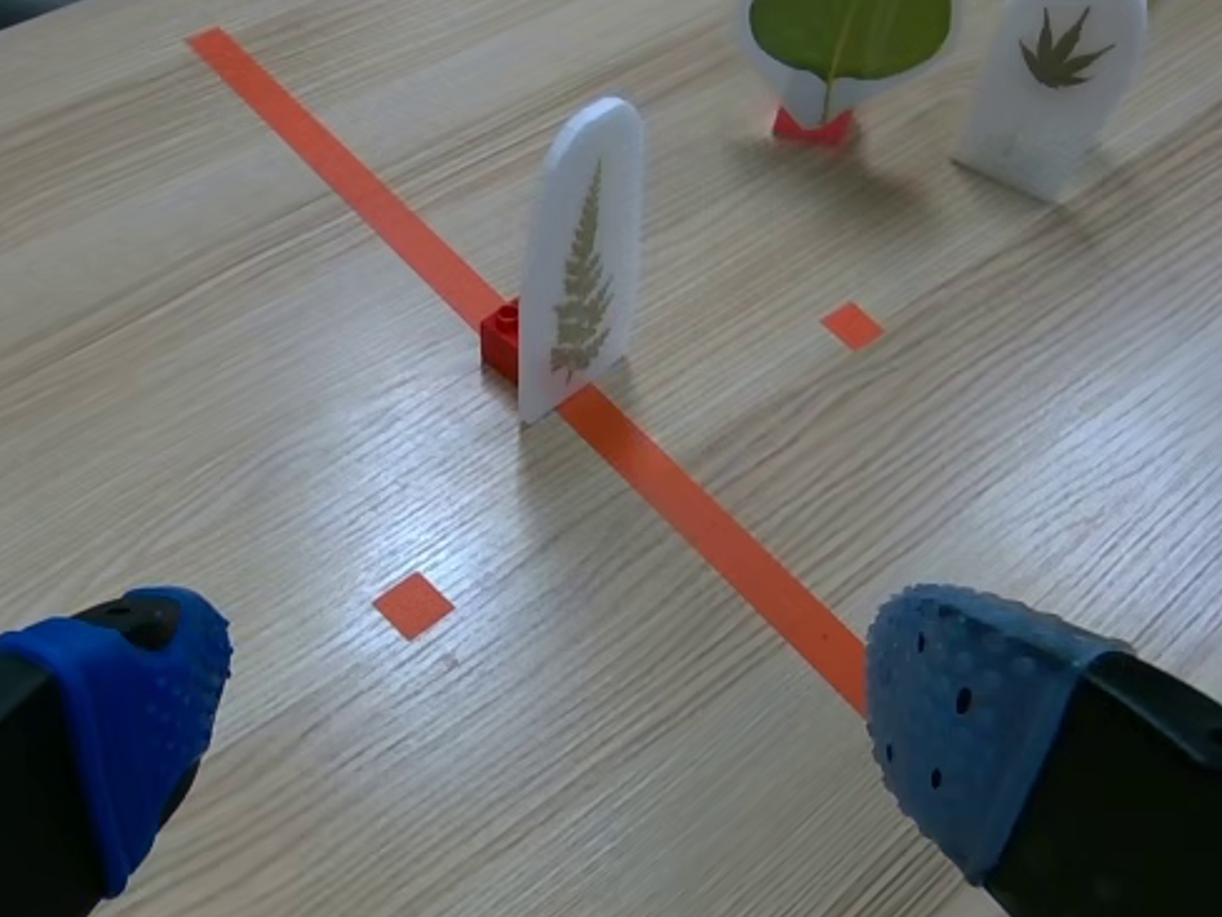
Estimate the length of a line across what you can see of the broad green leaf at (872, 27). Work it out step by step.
Physical size ≈ 8.0 cm
Opposite edges: (749, 27), (950, 27)
Size in pixels = 950 - 749 = 201 px
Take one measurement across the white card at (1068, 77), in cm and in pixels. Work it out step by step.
Physical size ≈ 5.4 cm
Opposite edges: (992, 49), (1121, 97)
Size in pixels = √((1121 - 992)² + (97 - 49)²) = 138 px
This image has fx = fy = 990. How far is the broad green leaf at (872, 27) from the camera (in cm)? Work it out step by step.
Depth = focal length · physical size / size in pixels = 990 · 8.0 / 201 = 39.4 cm
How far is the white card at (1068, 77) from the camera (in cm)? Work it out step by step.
Depth = focal length · physical size / size in pixels = 990 · 5.4 / 138 = 38.7 cm
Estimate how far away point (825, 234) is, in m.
0.419
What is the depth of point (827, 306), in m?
0.399
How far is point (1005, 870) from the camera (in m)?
0.097
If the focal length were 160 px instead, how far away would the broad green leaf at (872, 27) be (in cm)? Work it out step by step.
Depth = focal length · physical size / size in pixels = 160 · 8.0 / 201 = 6.4 cm
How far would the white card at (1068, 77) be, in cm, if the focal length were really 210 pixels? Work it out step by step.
Depth = focal length · physical size / size in pixels = 210 · 5.4 / 138 = 8.2 cm
